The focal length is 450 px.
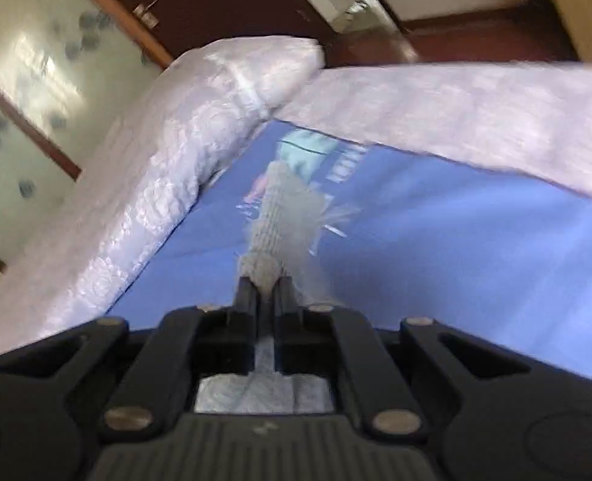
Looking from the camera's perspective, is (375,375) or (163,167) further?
(163,167)

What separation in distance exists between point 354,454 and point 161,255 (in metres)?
0.756

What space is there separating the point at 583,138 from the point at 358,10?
2.402m

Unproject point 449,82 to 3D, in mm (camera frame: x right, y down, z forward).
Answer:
(185, -183, 500)

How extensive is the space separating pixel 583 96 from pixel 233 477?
415 millimetres

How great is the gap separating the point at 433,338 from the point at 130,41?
2.165 meters

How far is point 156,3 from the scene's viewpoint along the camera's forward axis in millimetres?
1924

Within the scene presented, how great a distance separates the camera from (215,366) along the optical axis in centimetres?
9.5

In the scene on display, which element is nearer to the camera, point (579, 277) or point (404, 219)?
point (579, 277)

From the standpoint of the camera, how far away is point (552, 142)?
33.5 centimetres

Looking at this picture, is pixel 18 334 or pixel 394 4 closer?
pixel 18 334

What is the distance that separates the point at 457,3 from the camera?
4.665 feet

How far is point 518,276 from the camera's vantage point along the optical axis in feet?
0.964

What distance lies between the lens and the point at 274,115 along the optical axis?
0.811 metres

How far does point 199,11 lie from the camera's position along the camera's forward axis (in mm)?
2030

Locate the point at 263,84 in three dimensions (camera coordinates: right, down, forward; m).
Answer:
(-0.057, -0.278, 0.781)

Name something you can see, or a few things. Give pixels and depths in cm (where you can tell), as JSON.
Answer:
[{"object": "pants", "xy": [287, 222]}, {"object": "bedsheet", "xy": [485, 252], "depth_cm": 32.9}]

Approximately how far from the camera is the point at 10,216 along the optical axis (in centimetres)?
186.3
